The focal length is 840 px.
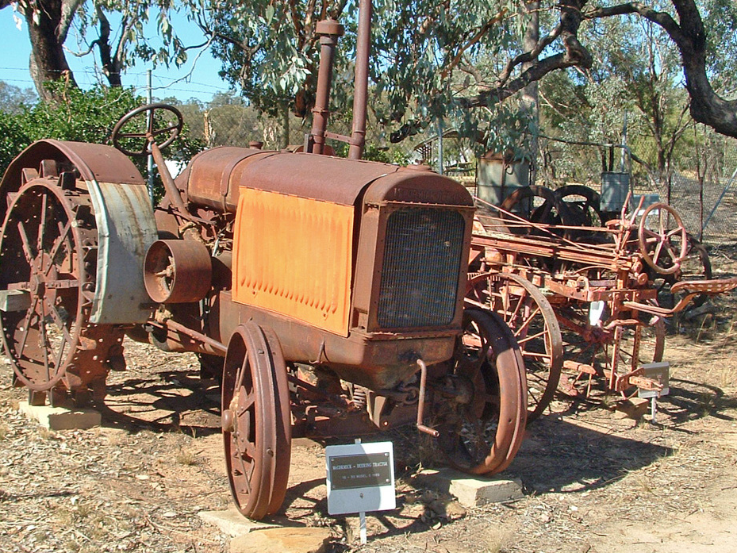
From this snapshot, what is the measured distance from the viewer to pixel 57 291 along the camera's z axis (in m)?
5.50

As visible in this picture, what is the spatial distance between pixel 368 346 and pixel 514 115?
4.79m

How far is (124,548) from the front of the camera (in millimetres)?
3898

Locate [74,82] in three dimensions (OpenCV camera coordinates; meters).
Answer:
(-4.15, -2.73, 11.90)

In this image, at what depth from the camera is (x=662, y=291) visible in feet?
37.3

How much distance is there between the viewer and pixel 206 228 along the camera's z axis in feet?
18.0

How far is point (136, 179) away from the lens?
17.9 ft

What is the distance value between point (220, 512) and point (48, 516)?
2.76 feet

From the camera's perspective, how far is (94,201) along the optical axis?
202 inches

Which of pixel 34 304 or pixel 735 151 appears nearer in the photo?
pixel 34 304

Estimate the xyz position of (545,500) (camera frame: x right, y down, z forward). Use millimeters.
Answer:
(1024, 1295, 4878)

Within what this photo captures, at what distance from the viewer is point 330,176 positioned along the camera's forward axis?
429 centimetres

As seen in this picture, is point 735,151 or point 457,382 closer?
point 457,382

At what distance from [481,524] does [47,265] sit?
3282mm

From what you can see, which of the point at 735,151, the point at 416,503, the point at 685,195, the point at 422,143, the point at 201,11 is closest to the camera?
the point at 416,503

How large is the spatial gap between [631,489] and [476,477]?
1020mm

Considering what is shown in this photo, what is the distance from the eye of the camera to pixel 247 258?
474 cm

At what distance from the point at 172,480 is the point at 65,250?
1.83 m

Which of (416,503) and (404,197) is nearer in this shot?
(404,197)

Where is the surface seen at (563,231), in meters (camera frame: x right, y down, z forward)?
(2.17, -0.50, 9.38)

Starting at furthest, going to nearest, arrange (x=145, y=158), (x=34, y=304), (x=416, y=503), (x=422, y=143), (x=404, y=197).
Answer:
(x=422, y=143) → (x=145, y=158) → (x=34, y=304) → (x=416, y=503) → (x=404, y=197)

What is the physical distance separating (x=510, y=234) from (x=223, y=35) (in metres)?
3.85

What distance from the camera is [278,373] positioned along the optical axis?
4.08 m
